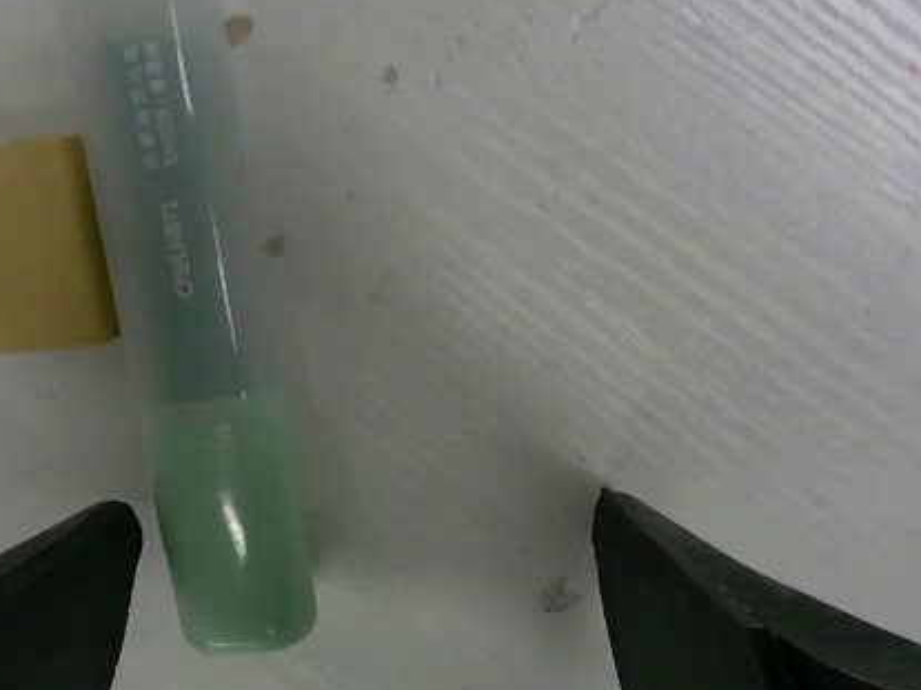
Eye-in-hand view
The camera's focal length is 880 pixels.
If a tool sits on the left side of the tan eraser in the camera's view and pushes it sideways, will the tan eraser move away from the gripper? Format: JSON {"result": "no"}
If each half of the frame held a separate inventory, which half's inventory, right or left, would be missing the tan eraser? Format: JSON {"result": "right"}
